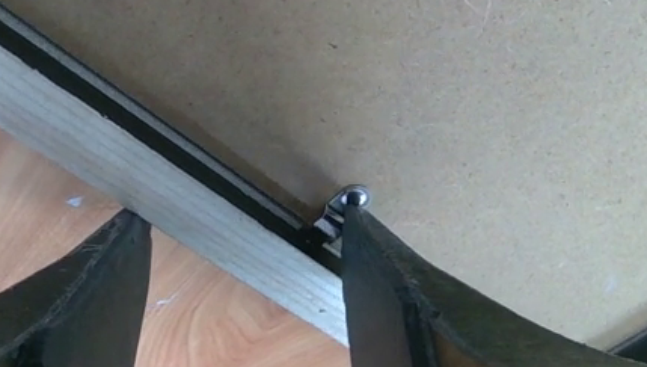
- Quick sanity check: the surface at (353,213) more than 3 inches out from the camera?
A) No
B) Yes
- B)
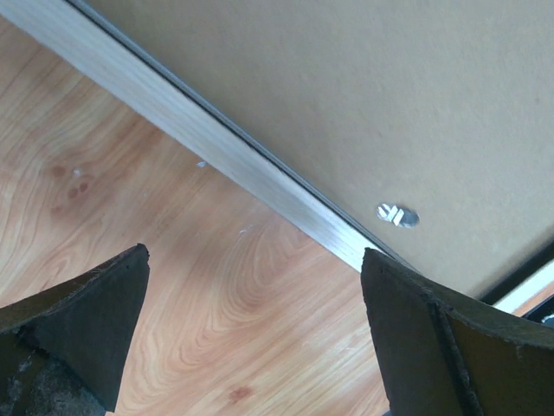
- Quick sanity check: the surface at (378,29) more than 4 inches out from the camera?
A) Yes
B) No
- A)
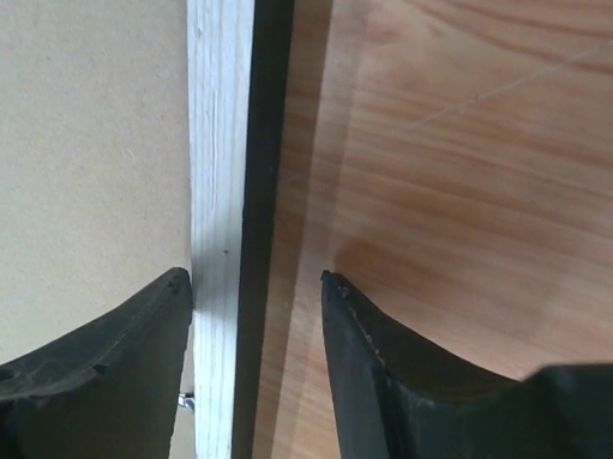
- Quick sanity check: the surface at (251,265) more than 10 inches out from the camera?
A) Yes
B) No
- B)
